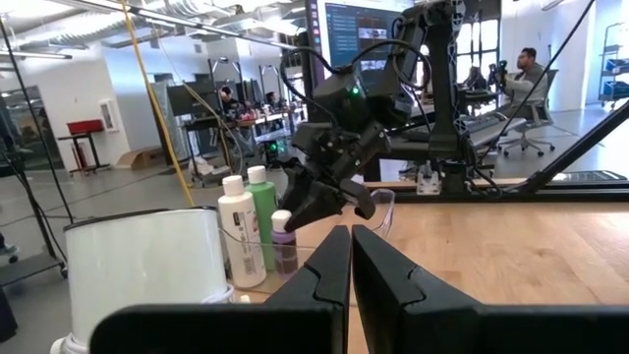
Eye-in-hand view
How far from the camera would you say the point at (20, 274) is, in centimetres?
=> Approx. 205.0 cm
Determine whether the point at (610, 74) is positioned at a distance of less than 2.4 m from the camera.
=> No
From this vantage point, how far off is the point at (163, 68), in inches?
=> Approx. 198.2 in
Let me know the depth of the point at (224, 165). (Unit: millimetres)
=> Approx. 4635 mm
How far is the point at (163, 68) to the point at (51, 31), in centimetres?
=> Approx. 149.0 cm
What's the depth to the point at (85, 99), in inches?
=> Approx. 199.6 in
